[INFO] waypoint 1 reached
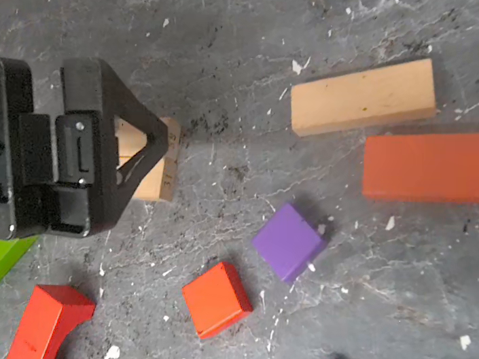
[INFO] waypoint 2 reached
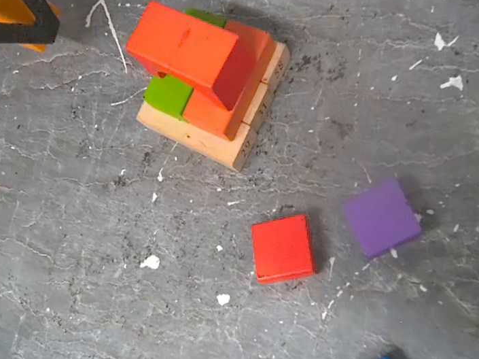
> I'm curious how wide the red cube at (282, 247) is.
0.031 m.
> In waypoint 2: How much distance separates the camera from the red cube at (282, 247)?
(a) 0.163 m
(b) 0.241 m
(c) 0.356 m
b
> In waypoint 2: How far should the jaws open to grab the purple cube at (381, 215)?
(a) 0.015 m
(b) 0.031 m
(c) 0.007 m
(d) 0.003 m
b
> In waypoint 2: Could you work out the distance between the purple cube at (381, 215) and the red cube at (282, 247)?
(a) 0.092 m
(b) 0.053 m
b
